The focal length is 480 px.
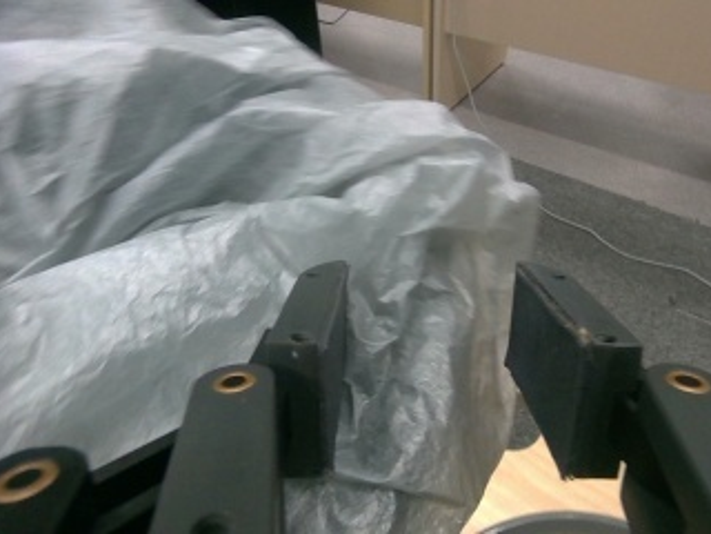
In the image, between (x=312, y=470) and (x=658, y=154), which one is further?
(x=658, y=154)

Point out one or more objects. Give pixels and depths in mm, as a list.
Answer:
- bag (249, 268): 125 mm

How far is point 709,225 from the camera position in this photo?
51.57 inches

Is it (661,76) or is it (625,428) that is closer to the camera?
(625,428)

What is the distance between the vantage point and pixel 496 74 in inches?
77.31

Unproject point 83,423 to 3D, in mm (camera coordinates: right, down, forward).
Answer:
(-54, 31, 99)

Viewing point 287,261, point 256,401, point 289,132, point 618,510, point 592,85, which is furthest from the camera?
point 592,85

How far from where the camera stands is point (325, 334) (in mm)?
76

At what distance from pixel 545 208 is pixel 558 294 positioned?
144.4 centimetres

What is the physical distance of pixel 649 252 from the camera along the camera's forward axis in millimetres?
1263

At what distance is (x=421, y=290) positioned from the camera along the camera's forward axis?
4.42 inches

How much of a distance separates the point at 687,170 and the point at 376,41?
4.644 ft

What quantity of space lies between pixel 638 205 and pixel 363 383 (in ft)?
5.107

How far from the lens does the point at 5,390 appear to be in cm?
10.1

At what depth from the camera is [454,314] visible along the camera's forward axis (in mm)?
110

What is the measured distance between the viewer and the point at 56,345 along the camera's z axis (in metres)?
0.109

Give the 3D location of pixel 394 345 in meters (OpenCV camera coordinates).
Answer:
(0.009, 0.017, 0.103)

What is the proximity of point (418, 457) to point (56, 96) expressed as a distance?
16.8 centimetres
